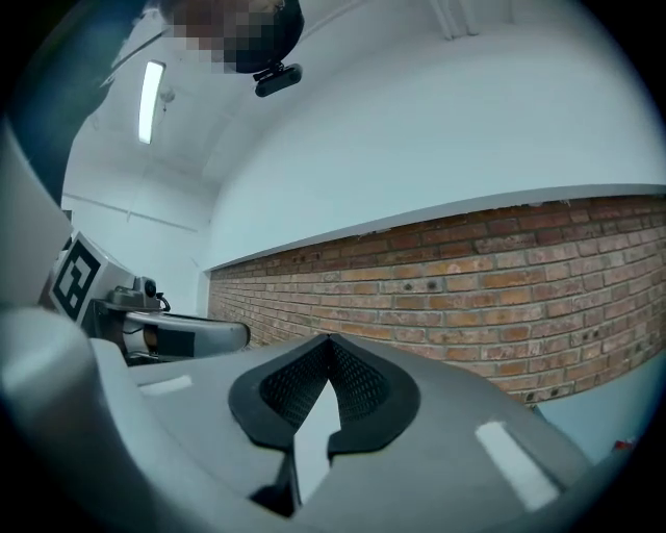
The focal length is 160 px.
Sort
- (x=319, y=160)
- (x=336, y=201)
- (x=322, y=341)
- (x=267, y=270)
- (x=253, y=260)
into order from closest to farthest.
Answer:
(x=322, y=341) < (x=336, y=201) < (x=319, y=160) < (x=267, y=270) < (x=253, y=260)

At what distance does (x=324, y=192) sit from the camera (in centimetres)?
68.8

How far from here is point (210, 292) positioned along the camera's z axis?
7.084 feet

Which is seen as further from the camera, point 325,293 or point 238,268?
point 238,268

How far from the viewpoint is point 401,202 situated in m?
0.47

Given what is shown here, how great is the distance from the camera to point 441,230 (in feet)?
1.62

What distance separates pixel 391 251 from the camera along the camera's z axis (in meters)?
0.60

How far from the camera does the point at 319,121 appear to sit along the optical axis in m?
0.85

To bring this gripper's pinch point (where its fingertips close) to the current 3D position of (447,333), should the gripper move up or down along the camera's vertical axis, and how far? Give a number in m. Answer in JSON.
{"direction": "down", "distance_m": 0.188}

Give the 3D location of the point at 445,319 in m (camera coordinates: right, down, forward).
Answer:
(0.385, 0.193, 0.443)

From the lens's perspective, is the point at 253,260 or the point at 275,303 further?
the point at 253,260

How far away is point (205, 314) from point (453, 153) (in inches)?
129.76

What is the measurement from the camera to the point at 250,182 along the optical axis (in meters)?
1.37

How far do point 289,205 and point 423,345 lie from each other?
90.3cm

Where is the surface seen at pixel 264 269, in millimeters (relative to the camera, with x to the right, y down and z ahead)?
(-514, 57, 1155)

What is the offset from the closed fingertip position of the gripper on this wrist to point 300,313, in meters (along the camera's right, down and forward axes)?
(-0.168, 0.240, 0.740)

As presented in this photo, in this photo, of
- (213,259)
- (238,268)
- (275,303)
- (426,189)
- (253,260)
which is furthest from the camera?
(213,259)

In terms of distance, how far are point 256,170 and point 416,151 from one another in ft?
4.81

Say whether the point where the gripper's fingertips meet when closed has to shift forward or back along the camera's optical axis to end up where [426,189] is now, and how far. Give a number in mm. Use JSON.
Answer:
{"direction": "forward", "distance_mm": 313}

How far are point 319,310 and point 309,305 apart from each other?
0.253 ft

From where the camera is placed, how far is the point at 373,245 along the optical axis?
65.6cm

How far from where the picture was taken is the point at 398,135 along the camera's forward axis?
50.1 cm

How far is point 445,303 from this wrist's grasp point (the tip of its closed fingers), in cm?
53.2

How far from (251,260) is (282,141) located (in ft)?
3.59

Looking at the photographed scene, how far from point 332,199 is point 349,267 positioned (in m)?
0.31

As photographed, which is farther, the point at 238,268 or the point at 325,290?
the point at 238,268

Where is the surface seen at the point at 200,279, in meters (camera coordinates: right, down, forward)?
(-2.203, 0.301, 2.180)
